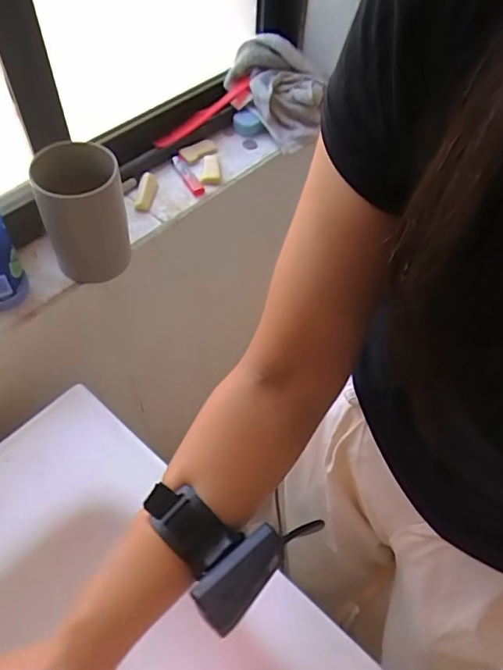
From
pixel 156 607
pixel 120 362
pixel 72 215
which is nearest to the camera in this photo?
pixel 156 607

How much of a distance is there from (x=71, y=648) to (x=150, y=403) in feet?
2.27

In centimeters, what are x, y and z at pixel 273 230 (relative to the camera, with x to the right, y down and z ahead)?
(4.5, -20.9, 100.9)

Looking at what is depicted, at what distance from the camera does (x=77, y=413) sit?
2.079ft

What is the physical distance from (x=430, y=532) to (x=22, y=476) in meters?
0.45

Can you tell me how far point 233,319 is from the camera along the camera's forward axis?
1073 millimetres

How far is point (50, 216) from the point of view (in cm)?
57.9

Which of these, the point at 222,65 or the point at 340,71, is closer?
the point at 340,71

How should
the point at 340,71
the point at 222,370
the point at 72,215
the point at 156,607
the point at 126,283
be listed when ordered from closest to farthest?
the point at 340,71 < the point at 156,607 < the point at 72,215 < the point at 126,283 < the point at 222,370

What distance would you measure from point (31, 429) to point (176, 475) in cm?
34.5

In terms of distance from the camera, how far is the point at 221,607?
324mm

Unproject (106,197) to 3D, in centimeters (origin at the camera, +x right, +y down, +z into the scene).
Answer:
(-16.6, -15.7, 57.9)

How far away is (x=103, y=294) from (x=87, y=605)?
20.64 inches

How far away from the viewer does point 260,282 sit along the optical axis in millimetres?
1079

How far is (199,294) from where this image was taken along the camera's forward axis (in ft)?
3.12

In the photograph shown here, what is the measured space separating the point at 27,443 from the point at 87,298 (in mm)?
243

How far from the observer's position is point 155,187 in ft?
2.56

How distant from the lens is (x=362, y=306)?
0.35 m

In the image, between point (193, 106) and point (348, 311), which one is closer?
point (348, 311)

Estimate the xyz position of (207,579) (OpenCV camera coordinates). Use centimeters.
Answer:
(-2.9, 16.1, 33.1)

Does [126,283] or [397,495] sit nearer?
[397,495]

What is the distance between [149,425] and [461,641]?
68.9cm

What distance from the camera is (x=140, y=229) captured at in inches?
29.92
